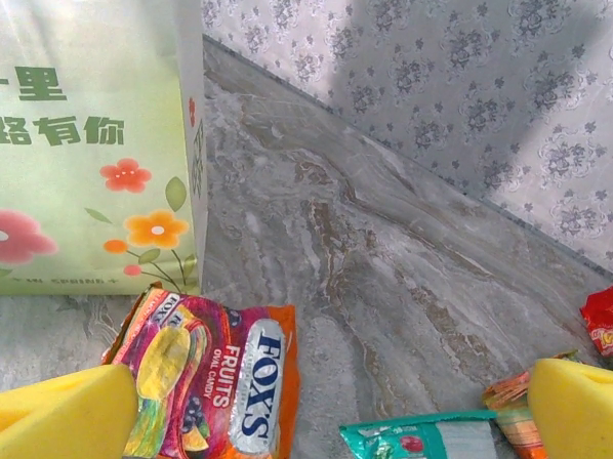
(1) In which lateral direction, left or right, does the orange packet seen at (x=212, y=367) sit relative to the gripper?
Solution: left
(2) Would the gripper have to move left or right to meet the paper bag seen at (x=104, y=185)?
Solution: left
(3) Is the teal packet seen at (x=445, y=444) less than 10 cm from where the fingers end? Yes or no?
Solution: No
(4) Tell me how much farther the gripper must advance to line up with the orange packet seen at (x=212, y=367). Give it in centimetres.
Solution: 15.5
(5) What is the distance between the camera and the paper bag (centimetres)?
Solution: 25.7
